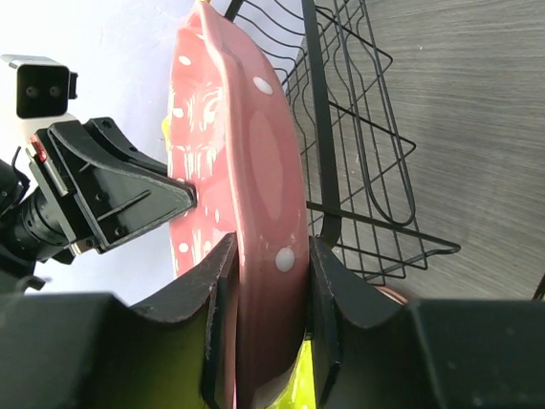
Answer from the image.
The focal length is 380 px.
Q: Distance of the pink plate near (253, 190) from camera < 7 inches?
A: yes
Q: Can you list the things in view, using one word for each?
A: plate, rack, grippers, table
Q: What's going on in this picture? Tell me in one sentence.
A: A glossy pink plate with white dots is held between dark gripper jaws, with another black gripper touching it from the left and a black wire rack on a grey wood-grain surface behind it.
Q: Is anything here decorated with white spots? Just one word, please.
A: Yes
